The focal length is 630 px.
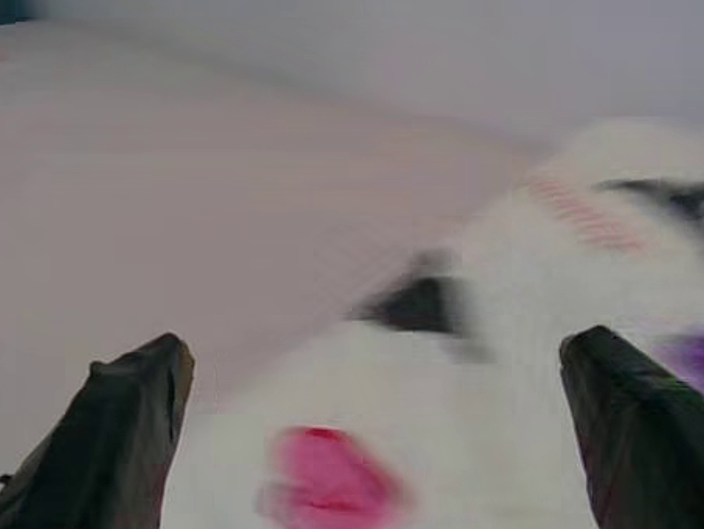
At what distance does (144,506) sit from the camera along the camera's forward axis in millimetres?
80

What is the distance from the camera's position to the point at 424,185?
30.25 inches

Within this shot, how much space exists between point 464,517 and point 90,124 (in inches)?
30.46

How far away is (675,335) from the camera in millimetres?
452

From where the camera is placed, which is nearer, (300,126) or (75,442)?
(75,442)

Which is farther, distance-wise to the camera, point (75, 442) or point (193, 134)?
point (193, 134)

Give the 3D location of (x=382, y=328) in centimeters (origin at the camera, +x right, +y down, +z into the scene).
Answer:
(2.0, 4.2, 41.3)

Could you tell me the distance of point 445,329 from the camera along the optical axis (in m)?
0.416

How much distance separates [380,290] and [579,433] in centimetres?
43.1

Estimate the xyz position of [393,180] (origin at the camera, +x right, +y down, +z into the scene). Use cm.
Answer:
(5.0, -10.2, 77.5)

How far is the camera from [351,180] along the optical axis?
2.538ft

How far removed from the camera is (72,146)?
0.811 metres

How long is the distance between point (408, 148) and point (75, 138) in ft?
1.465

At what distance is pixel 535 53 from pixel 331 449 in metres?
0.705

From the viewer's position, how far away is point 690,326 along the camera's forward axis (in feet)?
1.527

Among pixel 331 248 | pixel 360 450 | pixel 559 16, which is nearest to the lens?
pixel 360 450

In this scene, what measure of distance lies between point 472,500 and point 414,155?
58.9cm

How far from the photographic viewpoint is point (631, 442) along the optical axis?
0.082 metres

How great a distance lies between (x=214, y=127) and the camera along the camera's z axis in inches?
33.98

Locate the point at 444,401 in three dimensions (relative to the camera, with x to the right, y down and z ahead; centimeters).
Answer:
(5.2, 7.6, 35.3)

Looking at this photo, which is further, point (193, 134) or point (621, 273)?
point (193, 134)

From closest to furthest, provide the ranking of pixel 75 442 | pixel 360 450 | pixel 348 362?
pixel 75 442 → pixel 360 450 → pixel 348 362

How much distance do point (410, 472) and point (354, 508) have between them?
1.41 inches
